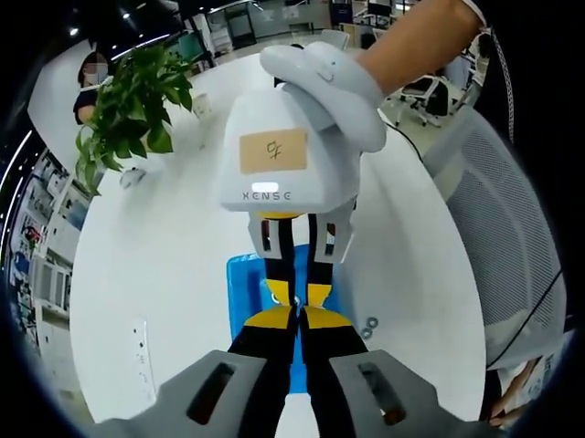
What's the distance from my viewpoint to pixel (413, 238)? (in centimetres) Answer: 25.0
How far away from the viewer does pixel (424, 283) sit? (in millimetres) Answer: 216
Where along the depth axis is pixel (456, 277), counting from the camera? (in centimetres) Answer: 20.7
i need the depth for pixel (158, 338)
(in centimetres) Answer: 22.1
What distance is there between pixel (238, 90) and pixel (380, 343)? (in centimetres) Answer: 85.2
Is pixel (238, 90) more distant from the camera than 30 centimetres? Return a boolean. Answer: true
